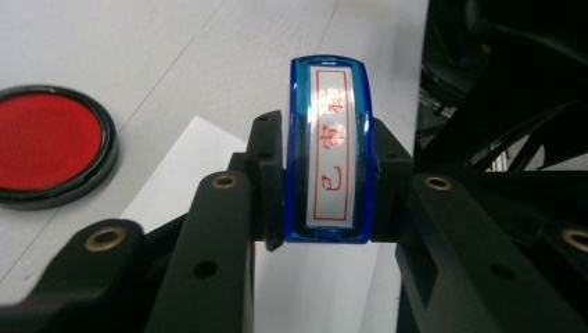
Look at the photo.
1. For the blue stamp located at (330, 147) and pixel (450, 283), which is farther from the camera? Reply in plain English.
Of the two, the blue stamp located at (330, 147) and pixel (450, 283), the farther is the blue stamp located at (330, 147).
2. depth of pixel (554, 83)
Reply in plain English.
From where the picture was taken, pixel (554, 83) is about 11.6 in away.
3. How much further from the camera does pixel (253, 35) appear to be than pixel (154, 126)? Reply in plain English.
Behind pixel (154, 126), at a greater camera distance, sits pixel (253, 35), by 2.5 in.
4. Hey, which is nearer the camera, pixel (217, 65) or pixel (143, 301)? Reply in plain English.
Of pixel (217, 65) and pixel (143, 301), the camera is closer to pixel (143, 301).
5. Depth estimate for pixel (110, 140), please. Reply in plain English.
In this image, the depth of pixel (110, 140) is roughly 6.4 in.
6. Length of the straight line joining pixel (253, 35) and the blue stamp located at (330, 147)? Reply in plain English.
The segment joining pixel (253, 35) and the blue stamp located at (330, 147) has a length of 8.1 in.
